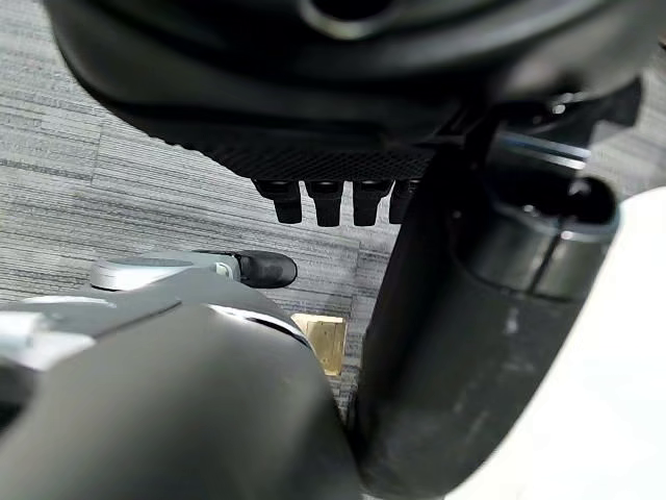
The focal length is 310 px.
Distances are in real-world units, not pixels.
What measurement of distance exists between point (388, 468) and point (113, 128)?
70.7 cm

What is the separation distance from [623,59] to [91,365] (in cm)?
10.5

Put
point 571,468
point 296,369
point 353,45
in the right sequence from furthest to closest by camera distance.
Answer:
point 571,468
point 296,369
point 353,45

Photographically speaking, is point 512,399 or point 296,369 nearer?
point 512,399

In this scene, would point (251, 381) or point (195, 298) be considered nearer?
point (251, 381)

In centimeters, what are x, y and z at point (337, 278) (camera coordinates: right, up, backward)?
(-2.4, -3.3, -65.1)

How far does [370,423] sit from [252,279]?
0.524 meters

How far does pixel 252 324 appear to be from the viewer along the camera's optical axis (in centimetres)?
10.0

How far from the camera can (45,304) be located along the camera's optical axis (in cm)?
8.0

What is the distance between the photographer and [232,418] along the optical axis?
0.225 feet

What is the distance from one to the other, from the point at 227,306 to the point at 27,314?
0.164ft

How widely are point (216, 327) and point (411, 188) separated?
80 millimetres

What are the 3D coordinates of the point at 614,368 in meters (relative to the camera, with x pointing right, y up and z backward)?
(0.297, -0.118, -0.355)

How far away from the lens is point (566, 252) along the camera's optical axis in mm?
43

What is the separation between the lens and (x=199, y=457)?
59mm

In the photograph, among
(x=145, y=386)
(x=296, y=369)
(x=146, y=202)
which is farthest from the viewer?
(x=146, y=202)

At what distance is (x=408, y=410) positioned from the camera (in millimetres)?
61

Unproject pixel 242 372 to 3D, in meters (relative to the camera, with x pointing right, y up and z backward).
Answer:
(-0.027, -0.028, -0.080)

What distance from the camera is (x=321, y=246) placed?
0.646 m

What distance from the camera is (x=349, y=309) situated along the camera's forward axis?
2.145ft

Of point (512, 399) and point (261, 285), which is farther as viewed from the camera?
point (261, 285)

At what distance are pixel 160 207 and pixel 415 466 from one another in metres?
0.634

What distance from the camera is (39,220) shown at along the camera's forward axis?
1.721 feet
